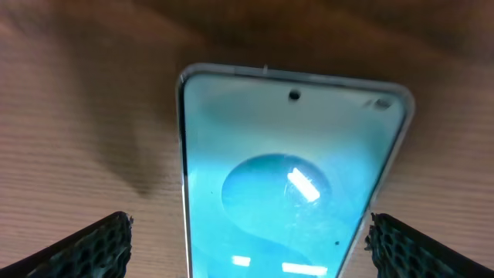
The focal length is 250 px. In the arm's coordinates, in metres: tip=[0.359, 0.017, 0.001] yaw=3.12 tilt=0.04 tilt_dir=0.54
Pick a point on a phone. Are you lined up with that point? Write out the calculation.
Phone: pixel (289, 185)
Where the gripper would land: (247, 212)
Gap right in the image ≈ 0.016 m
Gap up in the image ≈ 0.015 m
Image right, in the arm's axes = (cos(yaw), sin(yaw)) = (cos(3.12), sin(3.12)) = (-1.000, 0.022)
Image up, in the arm's axes = (-sin(yaw), cos(yaw)) = (-0.022, -1.000)
Move = gap right × image right + gap up × image up = 0.016 × (-1.000, 0.022) + 0.015 × (-0.022, -1.000) = (-0.016, -0.015) m
Target = tip + move = (0.359, 0.017) + (-0.016, -0.015) = (0.343, 0.002) m
Length of the move = √((-0.016)² + (-0.015)²) = 0.022 m
Lined up (within 0.02 m)? 0.022 ≥ 0.02, so no
